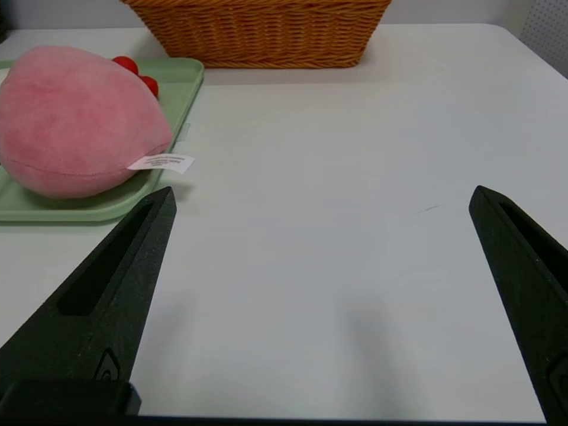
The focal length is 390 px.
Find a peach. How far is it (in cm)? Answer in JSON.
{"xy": [74, 121], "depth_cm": 23.3}
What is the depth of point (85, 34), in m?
0.563
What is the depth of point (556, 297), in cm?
8.2
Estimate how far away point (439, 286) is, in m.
0.209
